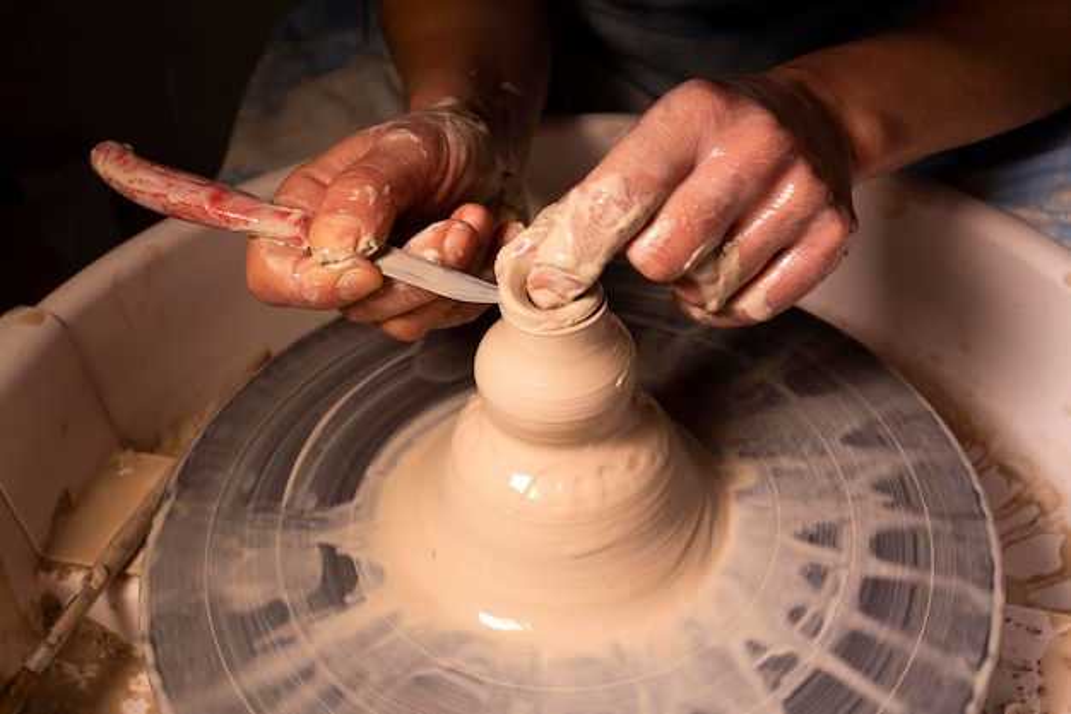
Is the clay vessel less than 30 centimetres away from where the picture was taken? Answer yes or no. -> No
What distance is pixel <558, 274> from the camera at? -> Pixel <558, 274> sits about 55.6 centimetres away.
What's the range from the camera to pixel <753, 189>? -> 58.5 centimetres.
